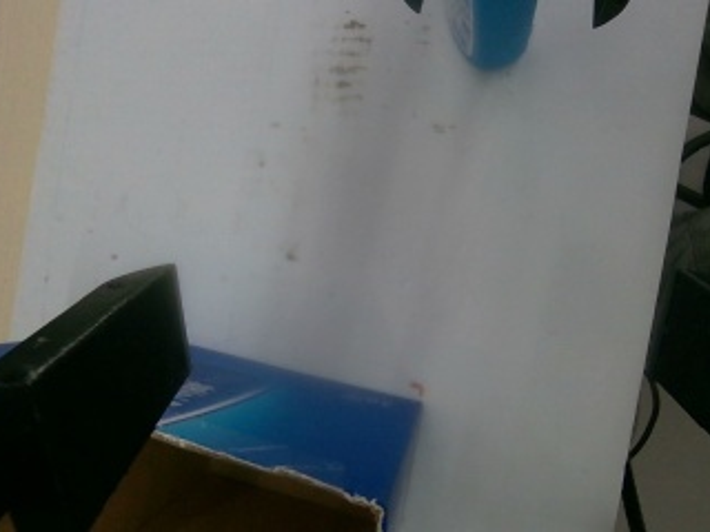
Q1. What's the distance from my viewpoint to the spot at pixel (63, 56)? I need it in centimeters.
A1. 41.8 cm

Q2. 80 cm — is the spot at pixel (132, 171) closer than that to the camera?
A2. yep

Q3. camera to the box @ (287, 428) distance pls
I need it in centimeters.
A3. 24.3 cm

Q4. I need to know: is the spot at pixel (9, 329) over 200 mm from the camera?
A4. yep

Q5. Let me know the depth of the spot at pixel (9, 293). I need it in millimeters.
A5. 427 mm

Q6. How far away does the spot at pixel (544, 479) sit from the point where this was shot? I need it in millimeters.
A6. 325 mm

